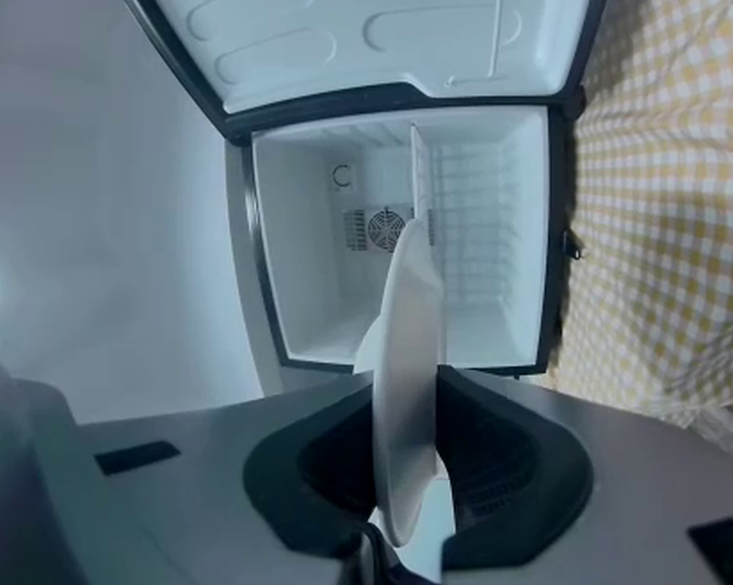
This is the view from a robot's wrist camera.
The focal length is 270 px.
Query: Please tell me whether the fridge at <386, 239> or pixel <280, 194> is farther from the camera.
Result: fridge at <386, 239>
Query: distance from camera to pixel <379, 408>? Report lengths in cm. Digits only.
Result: 9.3
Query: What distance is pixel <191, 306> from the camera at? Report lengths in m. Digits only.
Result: 1.840
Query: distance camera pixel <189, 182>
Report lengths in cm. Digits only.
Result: 153.9
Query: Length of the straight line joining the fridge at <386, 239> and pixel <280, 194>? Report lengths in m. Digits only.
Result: 0.234
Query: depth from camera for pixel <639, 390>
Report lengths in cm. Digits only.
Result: 17.4
